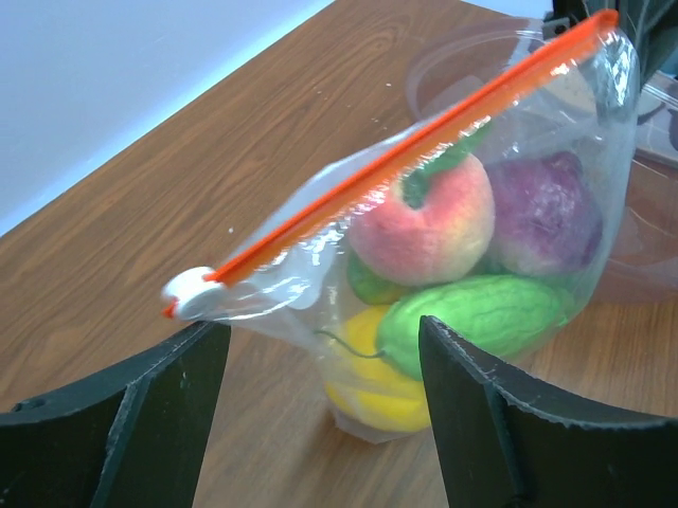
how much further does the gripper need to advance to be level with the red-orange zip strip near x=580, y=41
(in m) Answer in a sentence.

Along the gripper's pointing direction, the red-orange zip strip near x=580, y=41 lies ahead of the fingertips by 0.098 m.

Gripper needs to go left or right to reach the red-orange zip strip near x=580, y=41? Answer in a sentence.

To line up with the red-orange zip strip near x=580, y=41, the gripper must shift right.

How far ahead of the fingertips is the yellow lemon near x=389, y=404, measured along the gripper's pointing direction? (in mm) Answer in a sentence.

Along the gripper's pointing direction, the yellow lemon near x=389, y=404 lies ahead of the fingertips by 10 mm.

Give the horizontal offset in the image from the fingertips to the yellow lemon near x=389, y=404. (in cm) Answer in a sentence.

With respect to the gripper tips, the lateral displacement of the yellow lemon near x=389, y=404 is 3.2 cm to the right.

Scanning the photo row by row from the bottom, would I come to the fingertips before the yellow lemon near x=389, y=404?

No.

